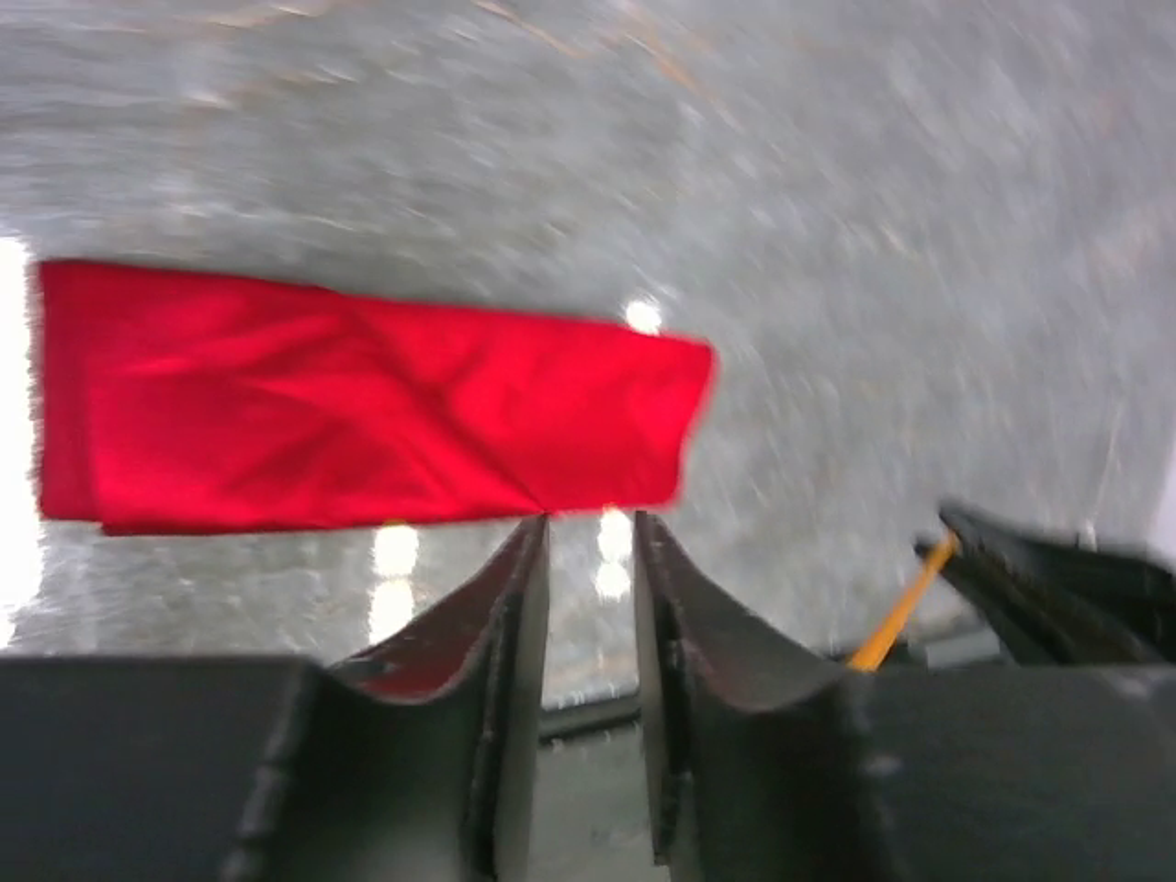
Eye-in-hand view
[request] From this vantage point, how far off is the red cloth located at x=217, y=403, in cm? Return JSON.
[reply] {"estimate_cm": 22.3}
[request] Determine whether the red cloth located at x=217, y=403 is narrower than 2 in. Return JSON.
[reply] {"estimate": false}
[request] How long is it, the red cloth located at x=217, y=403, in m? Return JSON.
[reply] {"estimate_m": 0.235}
